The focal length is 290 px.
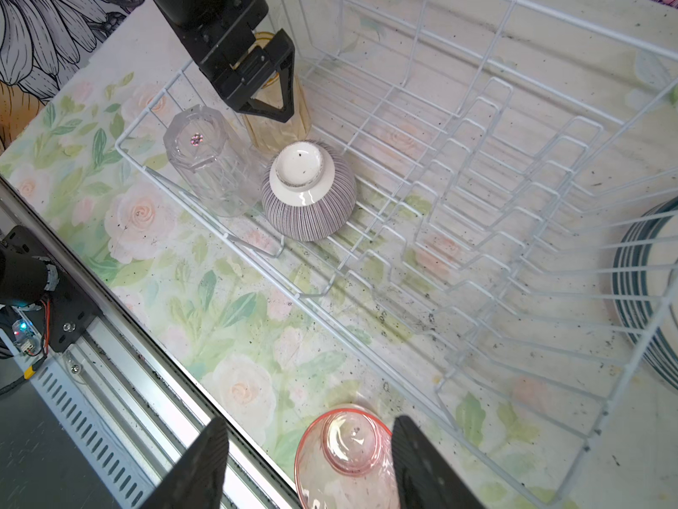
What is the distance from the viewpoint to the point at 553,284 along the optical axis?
1.070ft

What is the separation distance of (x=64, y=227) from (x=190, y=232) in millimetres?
201

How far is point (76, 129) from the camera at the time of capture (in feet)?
1.40

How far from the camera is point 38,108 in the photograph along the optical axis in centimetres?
48.7

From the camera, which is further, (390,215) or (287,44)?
(390,215)

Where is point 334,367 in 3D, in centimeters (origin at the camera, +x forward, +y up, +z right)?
(31.0, -11.7, -0.7)

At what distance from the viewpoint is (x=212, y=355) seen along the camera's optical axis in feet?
1.05

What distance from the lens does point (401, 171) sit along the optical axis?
0.37m

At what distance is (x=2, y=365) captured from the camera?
12.79 inches

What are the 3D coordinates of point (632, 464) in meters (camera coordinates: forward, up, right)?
(0.278, -0.177, 0.263)

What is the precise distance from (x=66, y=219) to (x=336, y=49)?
0.46 m

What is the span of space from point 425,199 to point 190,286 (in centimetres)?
30.9

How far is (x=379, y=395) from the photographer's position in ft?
0.99

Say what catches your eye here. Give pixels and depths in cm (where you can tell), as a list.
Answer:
- amber tumbler [270, 136]
- clear tumbler [210, 162]
- pink tumbler [346, 458]: 28.4 cm
- white wire dish rack [483, 185]
- ribbed grey-purple bowl [307, 194]: 28.8 cm

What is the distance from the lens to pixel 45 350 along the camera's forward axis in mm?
319

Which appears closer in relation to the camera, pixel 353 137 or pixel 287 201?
pixel 287 201

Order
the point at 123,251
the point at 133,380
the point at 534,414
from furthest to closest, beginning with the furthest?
the point at 123,251 > the point at 133,380 > the point at 534,414

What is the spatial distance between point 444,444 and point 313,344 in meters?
0.16
